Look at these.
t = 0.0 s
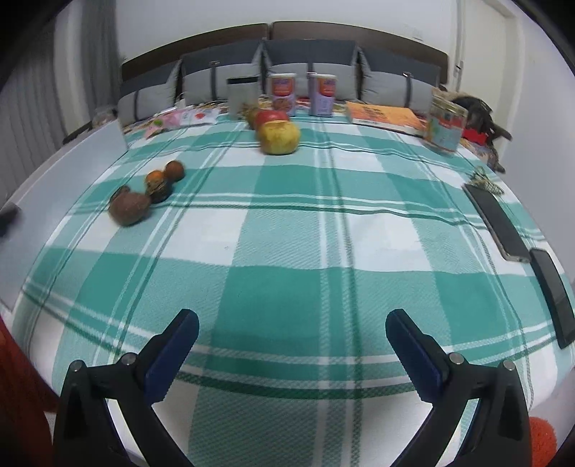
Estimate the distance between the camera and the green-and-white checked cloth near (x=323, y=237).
From the lens, the green-and-white checked cloth near (x=323, y=237) is about 199 mm away.

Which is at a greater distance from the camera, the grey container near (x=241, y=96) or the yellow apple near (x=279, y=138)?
Of the grey container near (x=241, y=96) and the yellow apple near (x=279, y=138), the one with the larger depth is the grey container.

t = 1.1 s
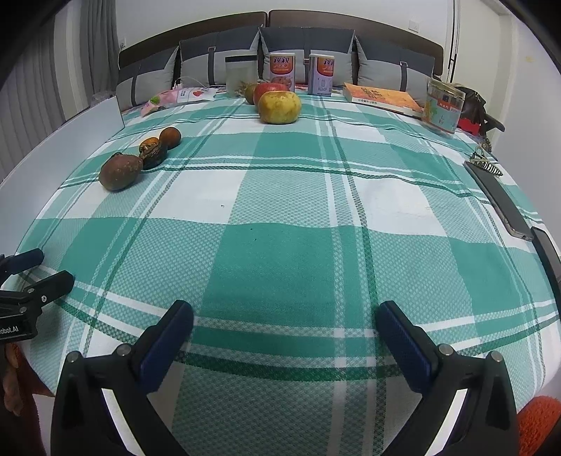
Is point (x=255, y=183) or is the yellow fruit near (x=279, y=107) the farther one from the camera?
Of the pair point (x=255, y=183) and the yellow fruit near (x=279, y=107), the one farther out is the yellow fruit near (x=279, y=107).

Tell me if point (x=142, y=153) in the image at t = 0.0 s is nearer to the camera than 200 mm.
No.

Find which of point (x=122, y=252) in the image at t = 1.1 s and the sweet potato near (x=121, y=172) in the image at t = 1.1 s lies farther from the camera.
Comparing point (x=122, y=252) in the image at t = 1.1 s with the sweet potato near (x=121, y=172) in the image at t = 1.1 s, the object at greater depth is the sweet potato near (x=121, y=172) in the image at t = 1.1 s.

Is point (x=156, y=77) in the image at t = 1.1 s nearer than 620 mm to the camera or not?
No.

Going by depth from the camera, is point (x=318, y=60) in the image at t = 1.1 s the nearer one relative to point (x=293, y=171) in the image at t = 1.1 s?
No.

